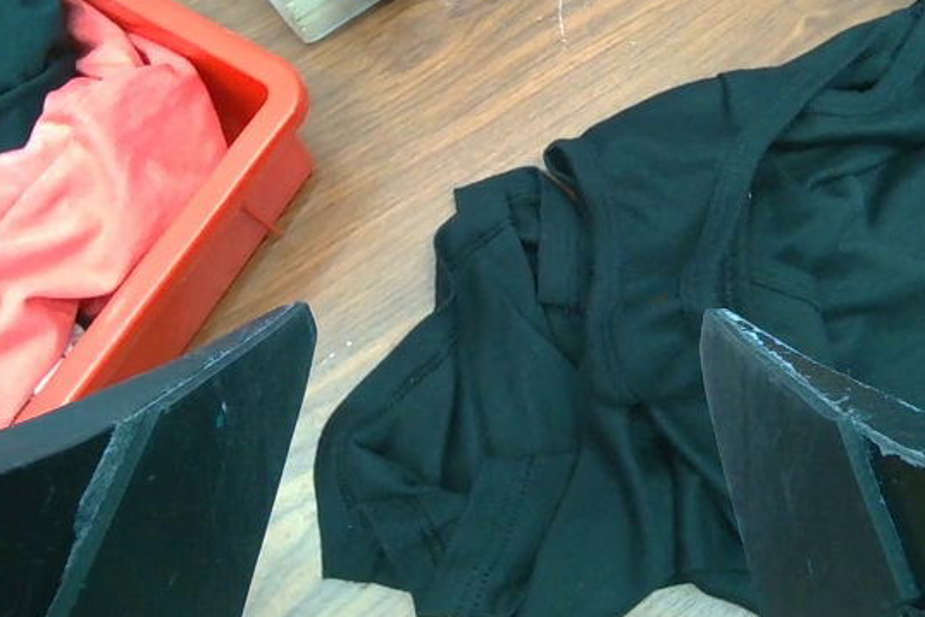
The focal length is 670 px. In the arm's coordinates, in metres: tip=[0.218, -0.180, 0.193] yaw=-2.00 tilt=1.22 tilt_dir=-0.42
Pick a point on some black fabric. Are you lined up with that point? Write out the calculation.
Black fabric: pixel (26, 54)
Going straight down, the gripper lands at: (528, 406)
Error right in the picture ≈ -0.218 m
Error up in the picture ≈ 0.141 m
Picture right, in the arm's axes = (cos(yaw), sin(yaw)) = (cos(-2.00), sin(-2.00)) = (-0.416, -0.909)
Picture up, in the arm's axes = (-sin(yaw), cos(yaw)) = (0.909, -0.416)
Move = error right · picture right + error up · picture up = -0.218 · (-0.416, -0.909) + 0.141 · (0.909, -0.416) = (0.219, 0.140) m
Goal = tip + move = (0.218, -0.180) + (0.219, 0.140) = (0.437, -0.040) m
Distance to move = √(0.219² + 0.140²) = 0.260 m
Lined up (within 0.02 m)? 0.260 ≥ 0.02, so no
